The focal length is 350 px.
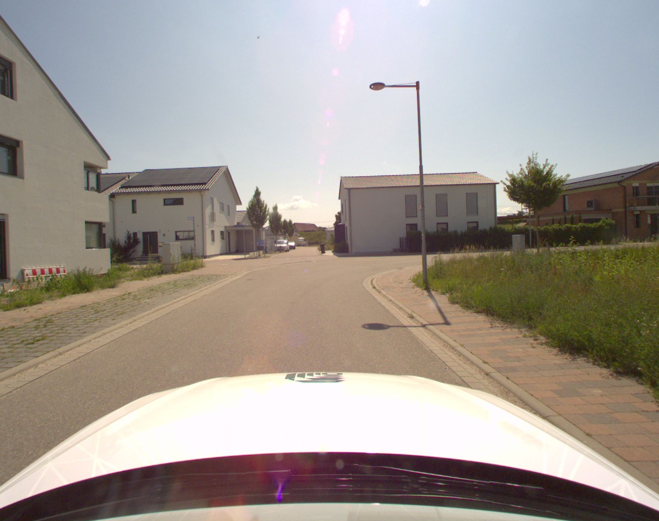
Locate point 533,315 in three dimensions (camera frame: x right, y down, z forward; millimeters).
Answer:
(2942, 781, 5348)

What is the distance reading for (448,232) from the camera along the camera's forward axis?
101 feet

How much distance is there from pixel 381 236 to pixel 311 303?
25.3m

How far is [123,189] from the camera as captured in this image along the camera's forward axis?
3018 centimetres

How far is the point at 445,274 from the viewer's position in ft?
38.2

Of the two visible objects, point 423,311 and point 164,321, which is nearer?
point 164,321

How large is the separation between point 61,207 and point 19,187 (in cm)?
216

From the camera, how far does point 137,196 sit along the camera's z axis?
98.6 ft

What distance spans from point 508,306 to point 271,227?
4212cm

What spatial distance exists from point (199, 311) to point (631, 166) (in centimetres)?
4989

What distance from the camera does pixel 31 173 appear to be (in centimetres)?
1273

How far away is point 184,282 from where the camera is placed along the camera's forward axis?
501 inches

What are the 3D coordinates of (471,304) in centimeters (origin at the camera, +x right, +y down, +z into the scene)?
(301, 90, 777)

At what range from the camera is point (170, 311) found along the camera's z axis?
25.1ft

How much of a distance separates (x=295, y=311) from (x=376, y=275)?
334 inches

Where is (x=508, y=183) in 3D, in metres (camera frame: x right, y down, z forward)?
(11.33, -4.91, 22.87)

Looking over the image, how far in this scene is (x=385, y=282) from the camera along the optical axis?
12774mm

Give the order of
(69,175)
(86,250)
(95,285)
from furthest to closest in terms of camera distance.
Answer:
(86,250), (69,175), (95,285)

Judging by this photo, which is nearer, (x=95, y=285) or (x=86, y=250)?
(x=95, y=285)

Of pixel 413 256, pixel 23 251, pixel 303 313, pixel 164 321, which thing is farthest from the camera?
pixel 413 256

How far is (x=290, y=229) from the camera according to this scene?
7532cm

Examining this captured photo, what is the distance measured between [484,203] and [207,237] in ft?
84.2

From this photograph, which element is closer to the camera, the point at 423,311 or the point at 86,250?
the point at 423,311
